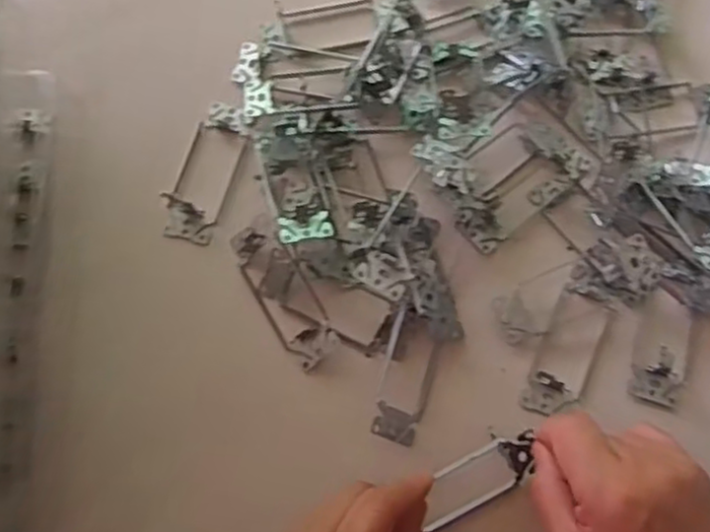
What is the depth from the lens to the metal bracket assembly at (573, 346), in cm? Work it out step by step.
Opposite edges: (590, 299), (541, 414)
Physical size across the view ≈ 8.2 cm
Size in pixels = √((590 − 541)² + (414 − 299)²) = 125 px
Focal length ≈ 740 px
Distance from the camera = focal length × physical size ÷ size in pixels = 740 × 8.2 ÷ 125 = 48.5 cm
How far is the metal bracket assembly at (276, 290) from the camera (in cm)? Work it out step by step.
Opposite edges: (242, 229), (322, 361)
Physical size across the view ≈ 10.1 cm
Size in pixels = √((322 − 242)² + (361 − 229)²) = 154 px
Distance from the camera = focal length × physical size ÷ size in pixels = 740 × 10.1 ÷ 154 = 48.5 cm
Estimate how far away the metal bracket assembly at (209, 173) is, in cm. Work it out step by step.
Opposite edges: (220, 118), (172, 239)
Physical size across the view ≈ 9.0 cm
Size in pixels = √((220 − 172)² + (239 − 118)²) = 130 px
Distance from the camera = focal length × physical size ÷ size in pixels = 740 × 9.0 ÷ 130 = 51.2 cm
